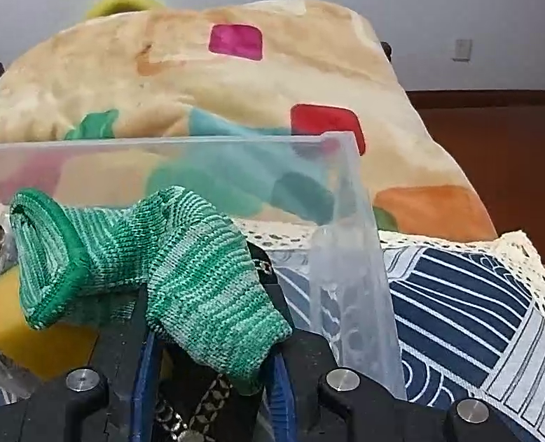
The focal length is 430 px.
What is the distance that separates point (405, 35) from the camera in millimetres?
1458

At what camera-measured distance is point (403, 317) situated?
0.202 m

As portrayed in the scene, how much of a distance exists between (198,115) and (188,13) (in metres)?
0.325

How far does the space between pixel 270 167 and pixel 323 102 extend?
0.354m

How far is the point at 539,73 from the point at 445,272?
6.253 ft

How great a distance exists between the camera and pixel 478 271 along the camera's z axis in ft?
0.716

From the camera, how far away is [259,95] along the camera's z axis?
0.530 metres

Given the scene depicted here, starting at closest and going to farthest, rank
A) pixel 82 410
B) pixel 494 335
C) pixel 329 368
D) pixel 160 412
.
pixel 82 410 < pixel 329 368 < pixel 160 412 < pixel 494 335

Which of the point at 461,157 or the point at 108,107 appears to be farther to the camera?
the point at 461,157

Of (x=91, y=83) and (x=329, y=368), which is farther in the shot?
(x=91, y=83)

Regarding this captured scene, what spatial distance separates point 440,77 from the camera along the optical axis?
158.9 cm

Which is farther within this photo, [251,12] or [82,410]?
[251,12]

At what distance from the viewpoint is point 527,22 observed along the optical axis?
1.439 m

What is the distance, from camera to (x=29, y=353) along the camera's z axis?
114mm

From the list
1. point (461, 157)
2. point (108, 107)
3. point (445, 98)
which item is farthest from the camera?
point (445, 98)

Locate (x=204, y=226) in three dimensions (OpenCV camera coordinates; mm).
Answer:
(-18, 2, 111)

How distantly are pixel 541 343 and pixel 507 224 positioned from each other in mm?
1136

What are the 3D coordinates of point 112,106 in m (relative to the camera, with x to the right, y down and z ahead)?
(-0.214, -0.155, 0.543)

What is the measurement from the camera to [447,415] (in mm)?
74

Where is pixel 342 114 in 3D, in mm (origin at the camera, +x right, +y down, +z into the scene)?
(87, -127, 510)

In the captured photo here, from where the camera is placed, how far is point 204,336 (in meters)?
0.093

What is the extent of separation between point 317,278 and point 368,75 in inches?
19.24

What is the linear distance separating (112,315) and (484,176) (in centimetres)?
144.5
